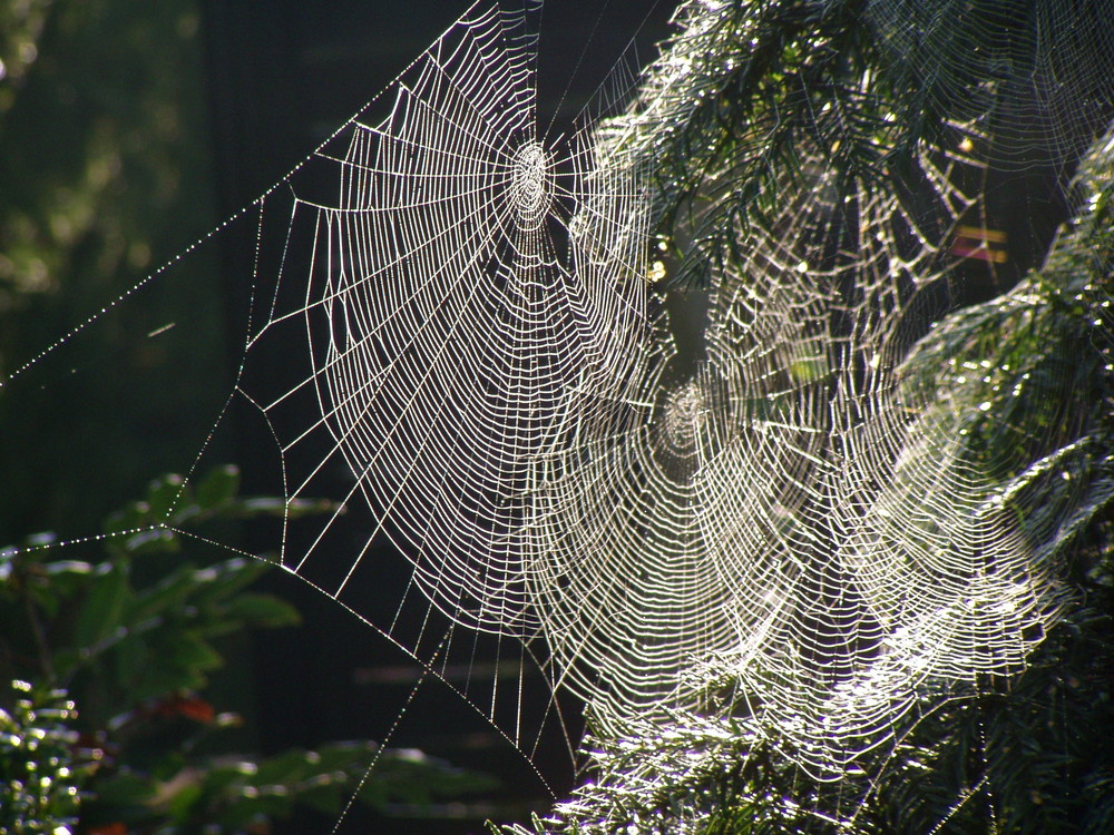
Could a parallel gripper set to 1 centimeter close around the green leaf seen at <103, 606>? No
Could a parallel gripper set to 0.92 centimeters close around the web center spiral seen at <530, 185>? No
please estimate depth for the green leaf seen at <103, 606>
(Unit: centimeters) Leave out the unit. 62.7
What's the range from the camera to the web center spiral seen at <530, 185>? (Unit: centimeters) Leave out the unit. 60.2
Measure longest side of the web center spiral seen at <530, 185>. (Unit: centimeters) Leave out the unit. 4.2
